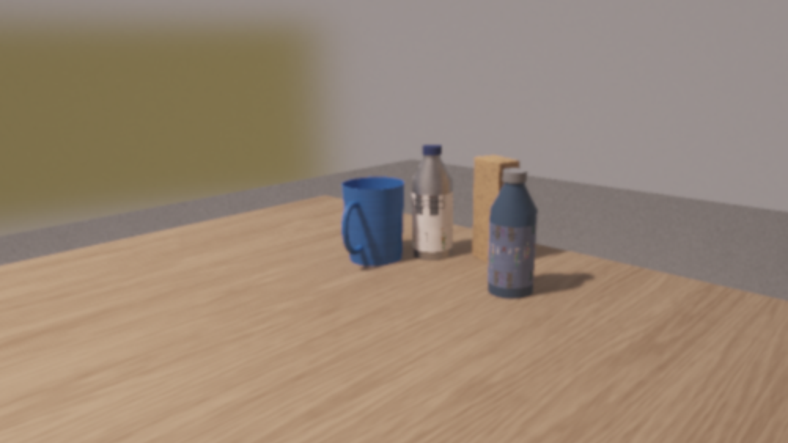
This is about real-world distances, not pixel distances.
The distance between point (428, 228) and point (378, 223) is 3.2 in.
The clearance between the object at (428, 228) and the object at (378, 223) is 0.4 in.
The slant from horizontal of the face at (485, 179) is 90°.
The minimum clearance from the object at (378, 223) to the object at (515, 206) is 6.3 in.
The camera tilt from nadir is 75°.
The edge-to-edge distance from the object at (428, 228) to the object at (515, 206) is 4.8 in.
